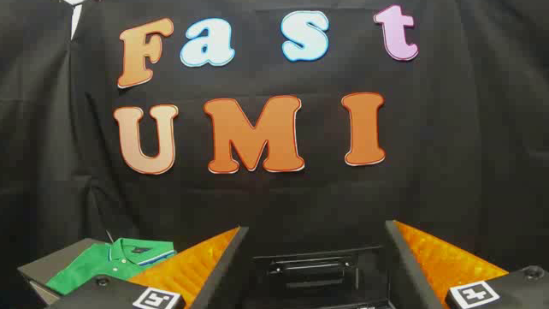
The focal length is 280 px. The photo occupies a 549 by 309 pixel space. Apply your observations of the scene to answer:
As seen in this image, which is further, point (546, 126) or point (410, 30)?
point (410, 30)

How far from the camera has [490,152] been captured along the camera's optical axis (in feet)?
2.96

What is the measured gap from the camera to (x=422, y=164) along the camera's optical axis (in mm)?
1022

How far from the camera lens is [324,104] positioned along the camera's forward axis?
103.1 cm

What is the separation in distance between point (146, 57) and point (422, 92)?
121.9 cm

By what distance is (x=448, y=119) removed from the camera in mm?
980

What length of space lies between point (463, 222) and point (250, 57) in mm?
1252

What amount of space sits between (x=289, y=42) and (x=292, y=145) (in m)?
0.47

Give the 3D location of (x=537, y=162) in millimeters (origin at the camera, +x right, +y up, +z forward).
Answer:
(949, -93, 666)

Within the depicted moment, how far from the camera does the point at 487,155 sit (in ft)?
3.02

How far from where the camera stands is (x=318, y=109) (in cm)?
103.5

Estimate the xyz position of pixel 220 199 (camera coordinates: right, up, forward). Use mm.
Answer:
(-225, -217, 1109)

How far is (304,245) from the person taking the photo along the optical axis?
3.603 ft

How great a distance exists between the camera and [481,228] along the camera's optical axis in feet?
3.04

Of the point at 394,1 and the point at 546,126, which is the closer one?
the point at 546,126

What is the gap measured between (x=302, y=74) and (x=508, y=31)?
0.95 meters

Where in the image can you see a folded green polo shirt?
(109, 264)
